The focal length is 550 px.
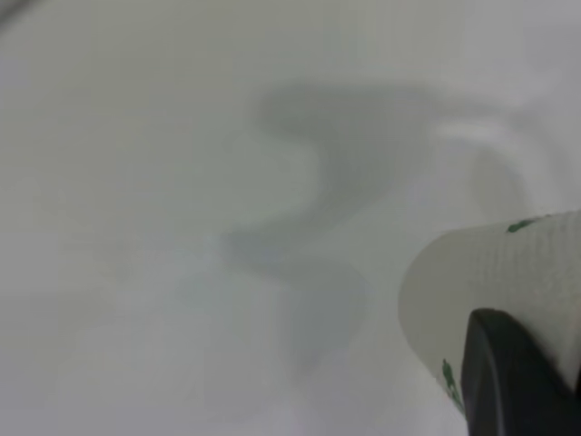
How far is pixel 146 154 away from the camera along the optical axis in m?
0.334

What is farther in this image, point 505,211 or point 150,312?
point 150,312

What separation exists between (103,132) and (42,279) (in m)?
0.100

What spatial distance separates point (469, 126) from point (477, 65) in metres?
0.033

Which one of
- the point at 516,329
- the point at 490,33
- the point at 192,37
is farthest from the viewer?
the point at 192,37

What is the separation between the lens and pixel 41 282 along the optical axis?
1.147 feet

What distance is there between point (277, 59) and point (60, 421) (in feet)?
0.862

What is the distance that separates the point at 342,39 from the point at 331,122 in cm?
4.6

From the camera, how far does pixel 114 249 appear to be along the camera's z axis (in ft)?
1.121

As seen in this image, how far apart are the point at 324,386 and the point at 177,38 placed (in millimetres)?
223

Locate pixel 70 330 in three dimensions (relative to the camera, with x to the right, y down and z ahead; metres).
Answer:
(-0.141, 0.066, 0.350)

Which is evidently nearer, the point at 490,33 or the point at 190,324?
the point at 490,33

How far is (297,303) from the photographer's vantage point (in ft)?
1.084

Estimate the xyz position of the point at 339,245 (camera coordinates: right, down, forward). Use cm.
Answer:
(2.5, 1.2, 32.3)

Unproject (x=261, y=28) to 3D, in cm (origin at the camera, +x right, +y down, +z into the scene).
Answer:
(-2.0, -11.2, 31.9)

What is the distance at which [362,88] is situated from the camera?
315 mm

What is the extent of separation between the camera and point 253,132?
0.325 m

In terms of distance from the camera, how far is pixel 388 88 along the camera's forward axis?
1.028ft

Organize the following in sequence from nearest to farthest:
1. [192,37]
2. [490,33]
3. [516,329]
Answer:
[516,329] < [490,33] < [192,37]

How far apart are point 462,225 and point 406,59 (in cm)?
9.8

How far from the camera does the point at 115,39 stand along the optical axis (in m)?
0.332

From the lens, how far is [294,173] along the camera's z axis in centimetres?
32.3
